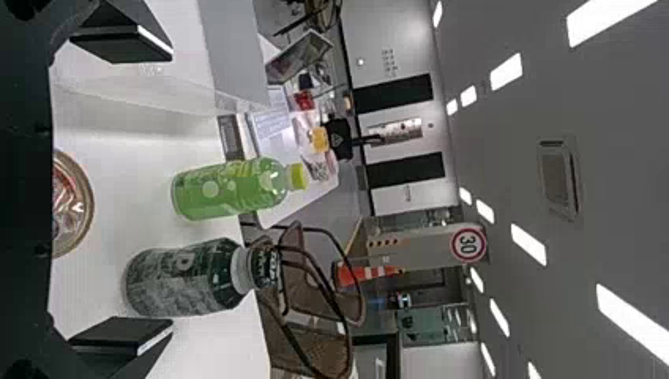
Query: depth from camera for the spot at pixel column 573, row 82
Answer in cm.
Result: Seen from the camera, the spot at pixel column 573, row 82 lies at a depth of 296.1 centimetres.
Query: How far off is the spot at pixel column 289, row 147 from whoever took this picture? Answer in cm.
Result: The range from the camera to the spot at pixel column 289, row 147 is 117.7 centimetres.
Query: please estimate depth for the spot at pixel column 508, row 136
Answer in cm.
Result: Relative to the camera, the spot at pixel column 508, row 136 sits at a depth of 447.8 centimetres.
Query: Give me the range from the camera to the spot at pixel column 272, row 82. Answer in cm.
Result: The spot at pixel column 272, row 82 is at a depth of 108.7 centimetres.
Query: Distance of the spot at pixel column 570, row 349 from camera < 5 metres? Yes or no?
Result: yes
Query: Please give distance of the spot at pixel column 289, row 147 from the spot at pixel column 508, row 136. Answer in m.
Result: A straight line from the spot at pixel column 289, row 147 to the spot at pixel column 508, row 136 would be 4.116 metres long.
